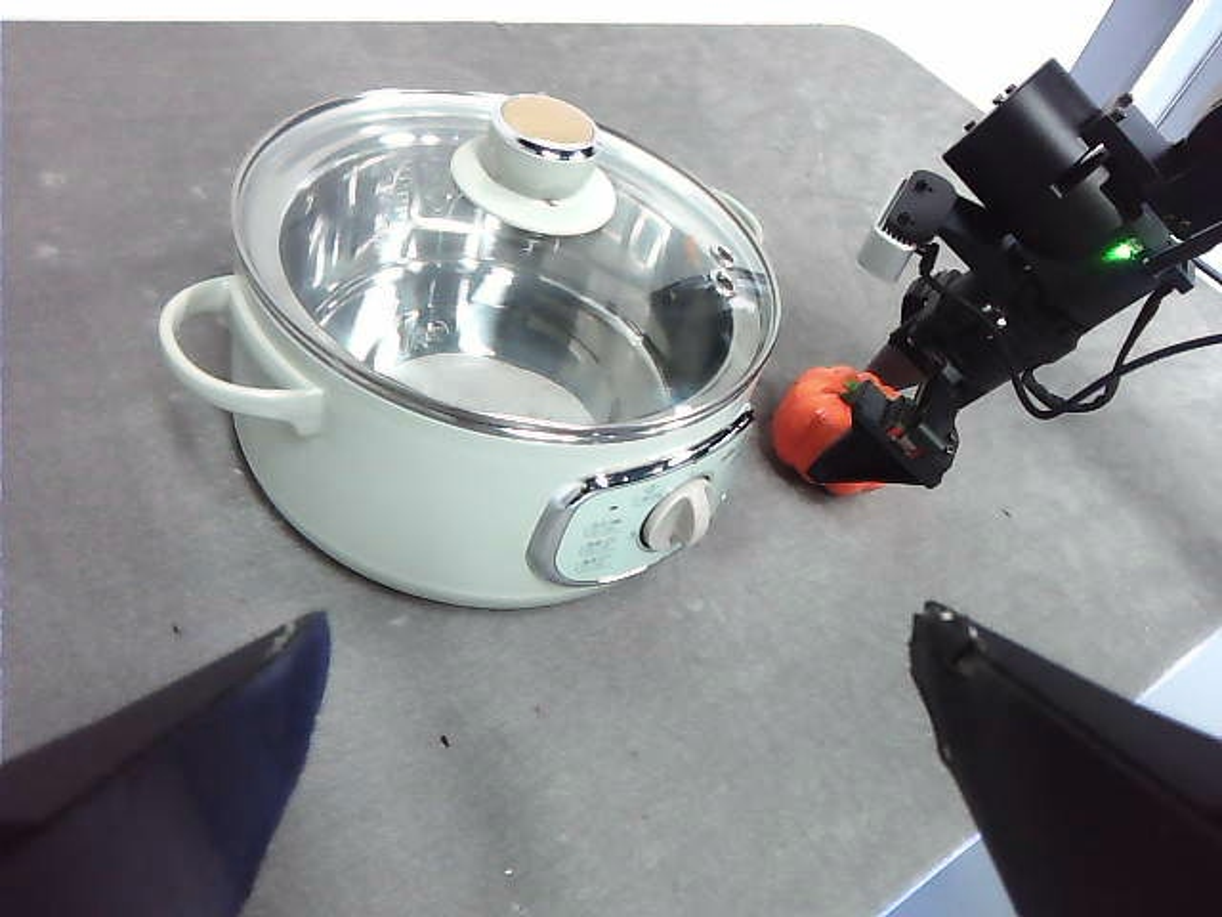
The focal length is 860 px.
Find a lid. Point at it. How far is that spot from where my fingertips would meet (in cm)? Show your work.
Where the fingertips would meet: at (624, 634), depth ≈ 13.3 cm
Lid: at (464, 314), depth ≈ 51.2 cm
Forward = object depth − fingertip depth = 51.2 − 13.3 = 37.9 cm
Right of the fingertips ≈ -9.5 cm
Down from the fingertips ≈ -11.3 cm
Straight-line distance = √(forward² + right² + down²) = √(37.9² + (-9.5)² + (-11.3)²) = 40.7 cm
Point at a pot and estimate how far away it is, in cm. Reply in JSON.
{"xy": [503, 323], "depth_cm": 51.9}
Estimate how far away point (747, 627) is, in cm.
45.7
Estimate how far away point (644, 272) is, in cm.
48.4
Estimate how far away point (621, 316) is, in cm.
50.1
